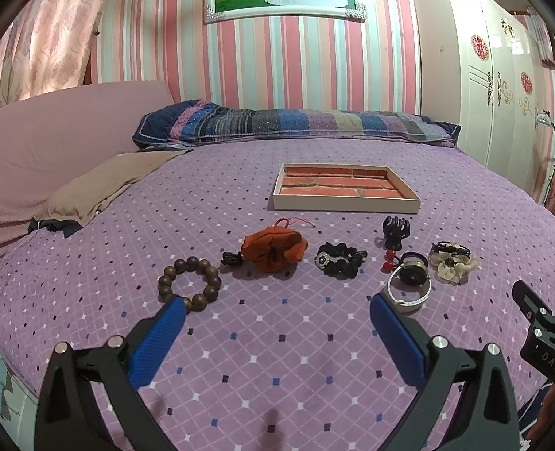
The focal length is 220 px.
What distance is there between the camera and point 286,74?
157.7cm

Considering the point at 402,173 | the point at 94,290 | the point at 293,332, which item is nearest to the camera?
the point at 293,332

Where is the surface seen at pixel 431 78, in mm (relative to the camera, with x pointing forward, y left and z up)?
(1288, -1338, 1286)

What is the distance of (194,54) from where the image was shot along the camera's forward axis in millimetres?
1461

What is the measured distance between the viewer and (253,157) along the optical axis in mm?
898

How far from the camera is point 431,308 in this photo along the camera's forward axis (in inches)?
9.13

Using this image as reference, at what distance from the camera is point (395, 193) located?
54.3 cm

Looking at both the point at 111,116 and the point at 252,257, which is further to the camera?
the point at 111,116

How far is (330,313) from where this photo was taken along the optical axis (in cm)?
24.9

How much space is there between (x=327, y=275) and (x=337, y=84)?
6.120 feet

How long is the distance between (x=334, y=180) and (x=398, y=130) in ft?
3.160

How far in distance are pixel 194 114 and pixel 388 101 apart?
1.640m

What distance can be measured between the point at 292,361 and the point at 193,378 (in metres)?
0.108

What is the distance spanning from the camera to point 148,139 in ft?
3.991

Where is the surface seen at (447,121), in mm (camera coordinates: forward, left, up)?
(1237, -1333, 816)

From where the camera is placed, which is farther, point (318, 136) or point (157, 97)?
point (157, 97)

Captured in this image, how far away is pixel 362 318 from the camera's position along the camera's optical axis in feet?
0.786

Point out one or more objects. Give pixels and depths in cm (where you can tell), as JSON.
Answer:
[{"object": "pink headboard", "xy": [57, 135]}, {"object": "wooden bead bracelet", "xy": [188, 283]}, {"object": "brown cloth", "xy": [104, 182], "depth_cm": 64.8}, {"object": "white-strap watch", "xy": [409, 286], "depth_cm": 27.0}, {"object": "orange pouch", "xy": [274, 246], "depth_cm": 29.6}, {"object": "black scrunchie", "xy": [340, 263], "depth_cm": 29.6}]
